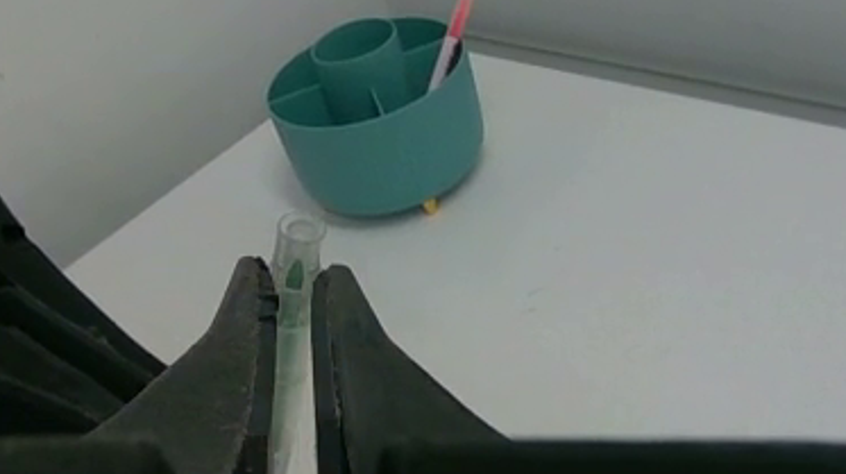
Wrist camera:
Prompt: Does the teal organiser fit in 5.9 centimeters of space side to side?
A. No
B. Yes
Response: A. No

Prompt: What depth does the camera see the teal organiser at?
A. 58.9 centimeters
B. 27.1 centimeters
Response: A. 58.9 centimeters

